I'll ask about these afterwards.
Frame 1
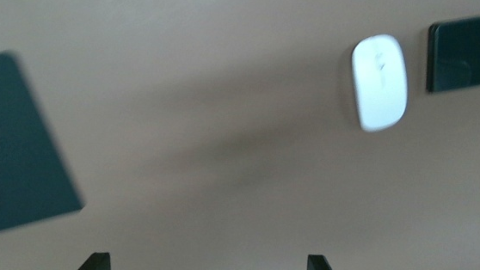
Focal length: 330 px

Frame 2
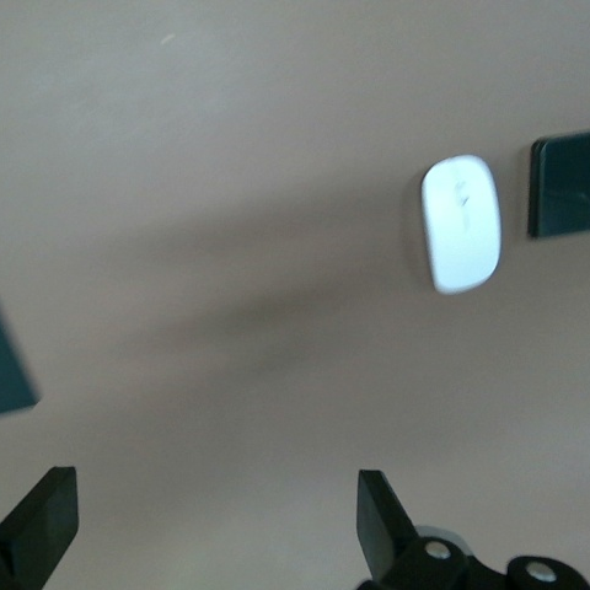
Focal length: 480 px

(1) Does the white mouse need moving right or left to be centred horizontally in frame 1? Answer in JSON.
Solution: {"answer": "left"}
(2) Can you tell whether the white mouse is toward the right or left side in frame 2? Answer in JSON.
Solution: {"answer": "right"}
